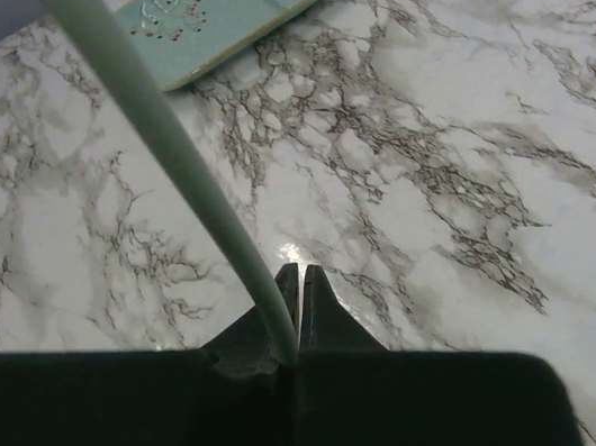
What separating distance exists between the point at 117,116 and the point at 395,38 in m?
0.254

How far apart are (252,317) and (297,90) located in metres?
0.299

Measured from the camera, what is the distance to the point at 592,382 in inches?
9.00

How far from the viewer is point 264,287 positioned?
8.1 cm

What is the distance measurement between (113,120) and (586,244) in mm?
383

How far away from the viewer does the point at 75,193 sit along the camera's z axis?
36.9cm

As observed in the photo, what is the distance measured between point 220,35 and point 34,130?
0.634 ft

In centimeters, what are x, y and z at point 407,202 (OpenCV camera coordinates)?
(7.5, -1.4, 30.0)

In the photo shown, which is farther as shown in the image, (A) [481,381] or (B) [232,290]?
(B) [232,290]

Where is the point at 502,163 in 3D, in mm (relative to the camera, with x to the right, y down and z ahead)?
(141, -41, 297)

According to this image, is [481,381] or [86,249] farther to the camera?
[86,249]

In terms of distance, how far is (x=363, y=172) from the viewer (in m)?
0.318

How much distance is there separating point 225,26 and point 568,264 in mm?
346

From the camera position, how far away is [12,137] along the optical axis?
41.7 cm

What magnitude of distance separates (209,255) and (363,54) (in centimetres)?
21.1

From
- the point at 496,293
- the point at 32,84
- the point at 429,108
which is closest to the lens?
the point at 496,293

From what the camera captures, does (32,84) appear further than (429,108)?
Yes

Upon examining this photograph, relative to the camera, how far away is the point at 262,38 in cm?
40.5

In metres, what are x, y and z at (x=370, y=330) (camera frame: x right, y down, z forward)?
(0.044, 0.066, 0.268)

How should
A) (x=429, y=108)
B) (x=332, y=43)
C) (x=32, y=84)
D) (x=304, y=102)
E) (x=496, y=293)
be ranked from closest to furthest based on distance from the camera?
1. (x=496, y=293)
2. (x=429, y=108)
3. (x=304, y=102)
4. (x=332, y=43)
5. (x=32, y=84)

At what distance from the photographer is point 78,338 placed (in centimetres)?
31.0

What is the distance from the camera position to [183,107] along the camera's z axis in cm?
38.6

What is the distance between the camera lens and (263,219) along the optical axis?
12.55 inches
